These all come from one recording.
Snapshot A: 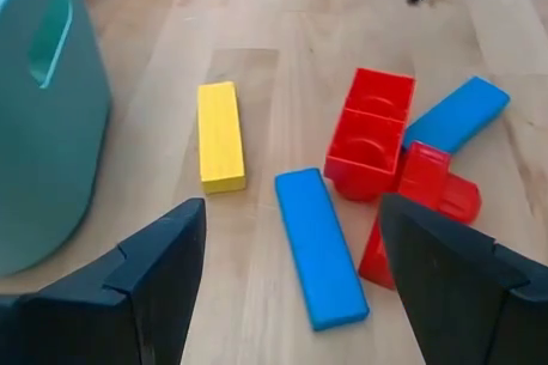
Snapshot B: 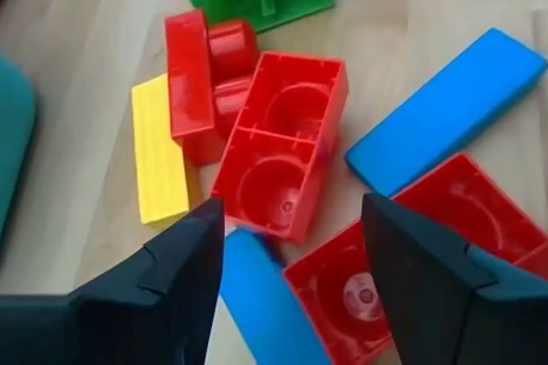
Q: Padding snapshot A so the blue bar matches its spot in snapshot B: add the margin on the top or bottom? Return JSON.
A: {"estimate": "bottom"}
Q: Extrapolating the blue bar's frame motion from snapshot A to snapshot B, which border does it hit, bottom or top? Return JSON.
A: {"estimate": "top"}
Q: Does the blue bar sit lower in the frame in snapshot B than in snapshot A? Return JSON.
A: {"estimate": "no"}
